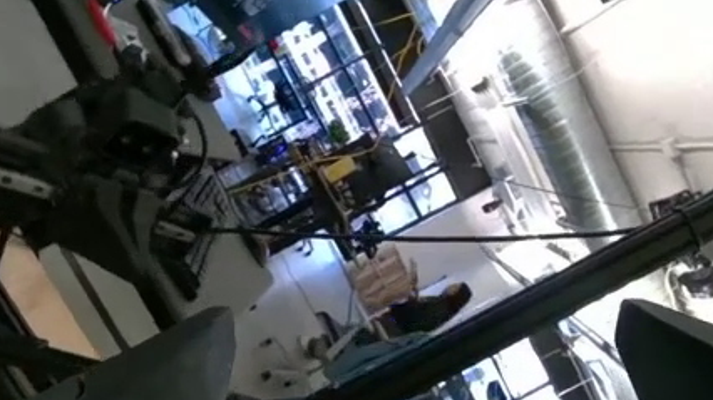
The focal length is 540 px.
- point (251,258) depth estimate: 52.3 inches
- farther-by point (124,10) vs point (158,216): 23.3 inches
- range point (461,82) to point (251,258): 169.7 inches
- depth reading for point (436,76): 208.1 inches
